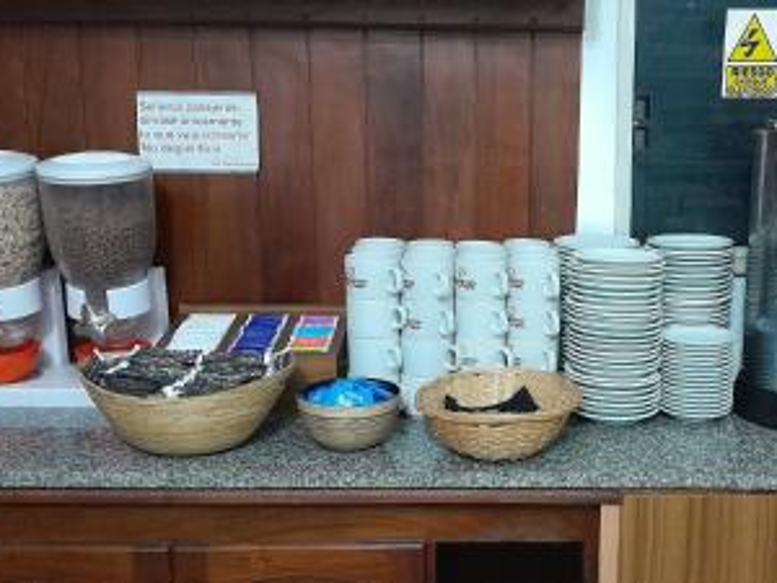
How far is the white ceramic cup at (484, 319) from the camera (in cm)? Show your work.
Endpoints: (454, 319), (507, 319)
Physical size ≈ 8.6 cm
Size in the image = 507 − 454 = 53 px
Focal length ≈ 970 px
Distance = focal length × physical size / size in the image = 970 × 8.6 / 53 = 157.4 cm
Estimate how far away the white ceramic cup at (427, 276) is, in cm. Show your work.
Endpoints: (402, 279), (453, 279)
Physical size ≈ 8.1 cm
Size in the image = 453 − 402 = 51 px
Distance = focal length × physical size / size in the image = 970 × 8.1 / 51 = 154.1 cm
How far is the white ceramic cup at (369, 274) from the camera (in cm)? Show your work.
Endpoints: (345, 277), (401, 277)
Physical size ≈ 8.9 cm
Size in the image = 401 − 345 = 56 px
Distance = focal length × physical size / size in the image = 970 × 8.9 / 56 = 154.2 cm
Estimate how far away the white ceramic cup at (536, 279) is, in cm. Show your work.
Endpoints: (507, 276), (559, 276)
Physical size ≈ 8.3 cm
Size in the image = 559 − 507 = 52 px
Distance = focal length × physical size / size in the image = 970 × 8.3 / 52 = 154.8 cm
